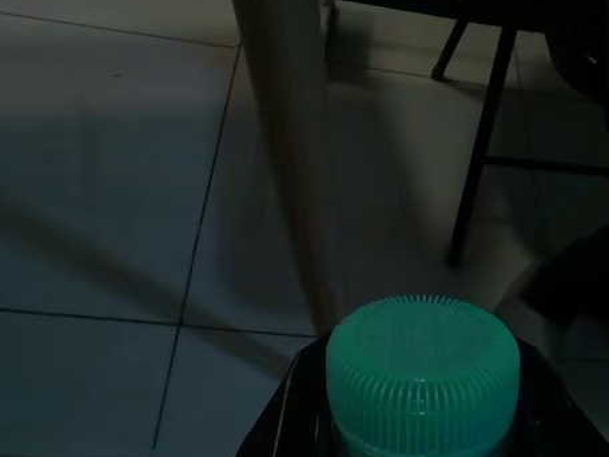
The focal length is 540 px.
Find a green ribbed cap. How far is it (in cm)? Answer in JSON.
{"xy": [424, 368], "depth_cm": 6.7}
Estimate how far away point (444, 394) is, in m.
0.064
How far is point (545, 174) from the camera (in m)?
0.884
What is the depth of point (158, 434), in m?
0.595
